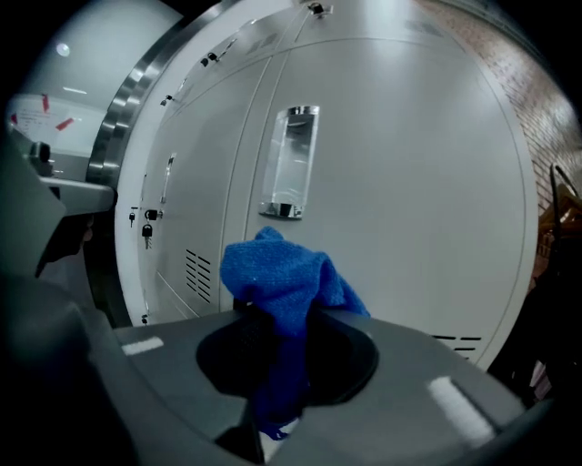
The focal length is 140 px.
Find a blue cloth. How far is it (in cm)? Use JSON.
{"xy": [277, 274], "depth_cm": 7.3}
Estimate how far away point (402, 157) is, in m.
0.072
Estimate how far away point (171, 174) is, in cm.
21.2
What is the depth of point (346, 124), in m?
0.087
